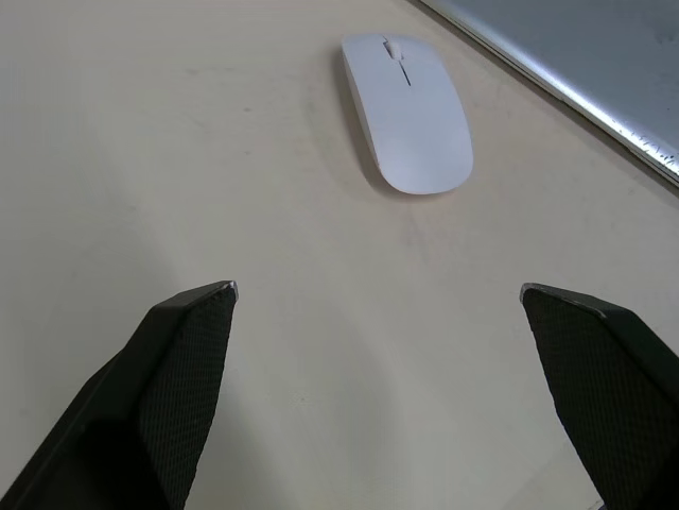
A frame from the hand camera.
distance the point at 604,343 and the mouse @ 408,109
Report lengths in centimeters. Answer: About 17.7 cm.
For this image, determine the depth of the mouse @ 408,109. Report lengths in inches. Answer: About 8.7 in.
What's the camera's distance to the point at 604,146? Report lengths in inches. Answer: About 9.3 in.
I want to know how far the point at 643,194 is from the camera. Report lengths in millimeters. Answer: About 222 mm.
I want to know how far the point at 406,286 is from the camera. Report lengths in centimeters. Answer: About 17.5 cm.
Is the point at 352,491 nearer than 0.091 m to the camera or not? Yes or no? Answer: No.
